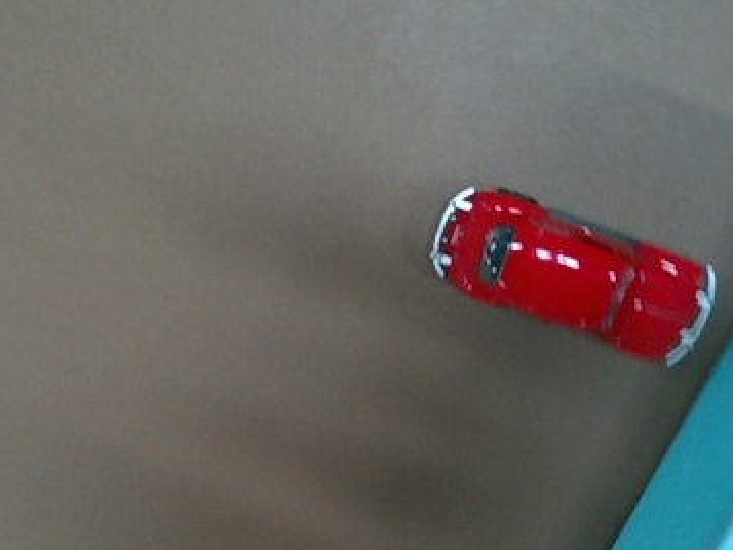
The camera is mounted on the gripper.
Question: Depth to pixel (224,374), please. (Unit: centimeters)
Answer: The distance from the camera to pixel (224,374) is 37.0 cm.

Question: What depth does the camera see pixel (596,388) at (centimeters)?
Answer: The z-distance from the camera to pixel (596,388) is 35.2 cm.

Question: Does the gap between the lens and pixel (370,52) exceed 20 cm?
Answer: yes

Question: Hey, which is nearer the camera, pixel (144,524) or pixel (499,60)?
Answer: Of pixel (144,524) and pixel (499,60), nearest the camera position is pixel (499,60).

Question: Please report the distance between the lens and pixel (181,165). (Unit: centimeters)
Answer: The estimated depth of pixel (181,165) from the camera is 35.5 cm.

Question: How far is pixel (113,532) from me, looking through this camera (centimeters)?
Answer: Relative to the camera, pixel (113,532) sits at a depth of 39.0 cm.

